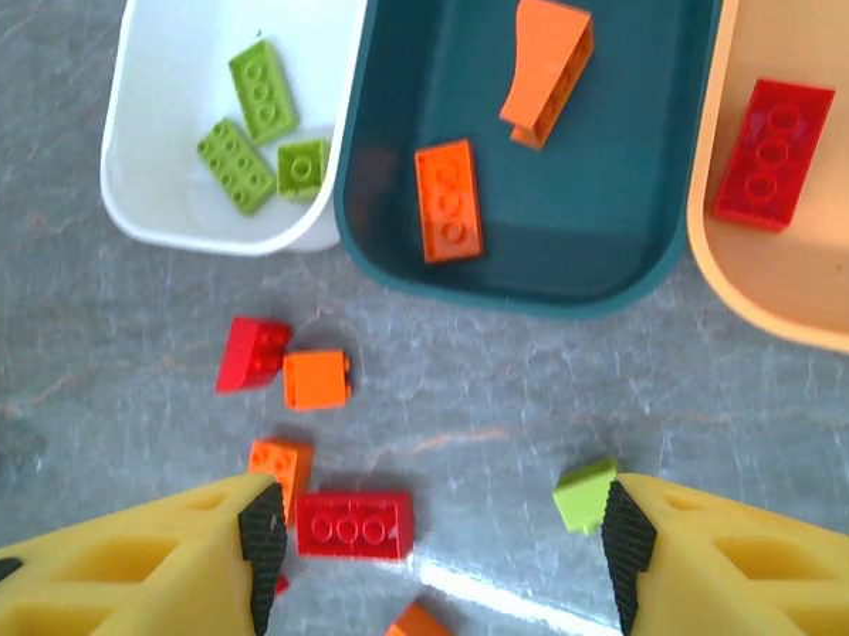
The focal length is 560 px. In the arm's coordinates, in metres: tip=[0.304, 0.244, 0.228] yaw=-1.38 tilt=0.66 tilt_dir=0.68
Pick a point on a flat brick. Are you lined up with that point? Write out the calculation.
Flat brick: pixel (449, 200)
Spot straight below the gripper: (582, 402)
Error right in the picture ≈ -0.068 m
Error up in the picture ≈ 0.111 m
Picture right, in the arm's axes = (cos(yaw), sin(yaw)) = (cos(-1.38), sin(-1.38)) = (0.190, -0.982)
Picture up, in the arm's axes = (-sin(yaw), cos(yaw)) = (0.982, 0.190)
Move = error right · picture right + error up · picture up = -0.068 · (0.190, -0.982) + 0.111 · (0.982, 0.190) = (0.096, 0.088) m
Goal = tip + move = (0.304, 0.244) + (0.096, 0.088) = (0.400, 0.332) m
Length of the move = √(0.096² + 0.088²) = 0.130 m
Lined up (within 0.02 m)? 0.130 ≥ 0.02, so no
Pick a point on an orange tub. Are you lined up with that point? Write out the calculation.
Orange tub: pixel (834, 239)
Spot straight below the gripper: (582, 402)
Error right in the picture ≈ 0.117 m
Error up in the picture ≈ 0.078 m
Picture right, in the arm's axes = (cos(yaw), sin(yaw)) = (cos(-1.38), sin(-1.38)) = (0.190, -0.982)
Picture up, in the arm's axes = (-sin(yaw), cos(yaw)) = (0.982, 0.190)
Move = error right · picture right + error up · picture up = 0.117 · (0.190, -0.982) + 0.078 · (0.982, 0.190) = (0.099, -0.100) m
Goal = tip + move = (0.304, 0.244) + (0.099, -0.100) = (0.403, 0.144) m
Length of the move = √(0.099² + (-0.100)²) = 0.141 m
Lined up (within 0.02 m)? 0.141 ≥ 0.02, so no
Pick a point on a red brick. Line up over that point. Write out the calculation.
Red brick: pixel (774, 152)
Spot straight below the gripper: (582, 402)
Error right in the picture ≈ 0.090 m
Error up in the picture ≈ 0.115 m
Picture right, in the arm's axes = (cos(yaw), sin(yaw)) = (cos(-1.38), sin(-1.38)) = (0.190, -0.982)
Picture up, in the arm's axes = (-sin(yaw), cos(yaw)) = (0.982, 0.190)
Move = error right · picture right + error up · picture up = 0.090 · (0.190, -0.982) + 0.115 · (0.982, 0.190) = (0.130, -0.067) m
Goal = tip + move = (0.304, 0.244) + (0.130, -0.067) = (0.434, 0.177) m
Length of the move = √(0.130² + (-0.067)²) = 0.146 m
Lined up to begin with (within 0.02 m)? 0.146 ≥ 0.02, so no
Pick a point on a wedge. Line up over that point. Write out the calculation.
Wedge: pixel (547, 68)
Spot straight below the gripper: (582, 402)
Error right in the picture ≈ -0.007 m
Error up in the picture ≈ 0.167 m
Picture right, in the arm's axes = (cos(yaw), sin(yaw)) = (cos(-1.38), sin(-1.38)) = (0.190, -0.982)
Picture up, in the arm's axes = (-sin(yaw), cos(yaw)) = (0.982, 0.190)
Move = error right · picture right + error up · picture up = -0.007 · (0.190, -0.982) + 0.167 · (0.982, 0.190) = (0.163, 0.039) m
Goal = tip + move = (0.304, 0.244) + (0.163, 0.039) = (0.467, 0.283) m
Length of the move = √(0.163² + 0.039²) = 0.168 m
Lined up to begin with (within 0.02 m)? 0.168 ≥ 0.02, so no
